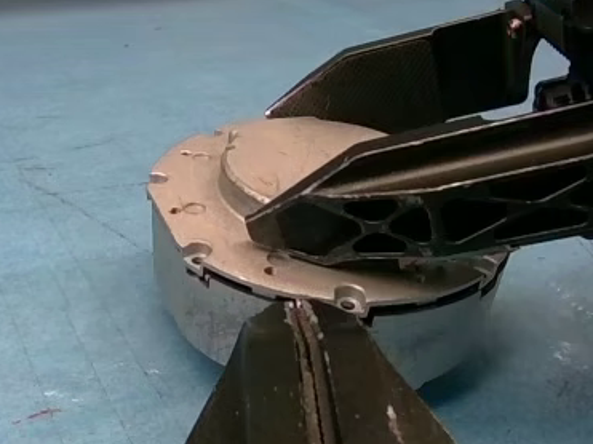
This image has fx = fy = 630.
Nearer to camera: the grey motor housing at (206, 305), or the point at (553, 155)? I'd say the point at (553, 155).
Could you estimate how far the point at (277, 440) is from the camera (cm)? Roughly 6.5 cm from the viewpoint.
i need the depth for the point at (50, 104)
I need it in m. Close to 0.291 m.
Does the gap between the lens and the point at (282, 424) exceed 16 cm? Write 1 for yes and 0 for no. 0
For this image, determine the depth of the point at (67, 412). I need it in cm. The depth is 14.6 cm.
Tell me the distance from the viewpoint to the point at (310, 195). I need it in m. 0.131 m from the camera.
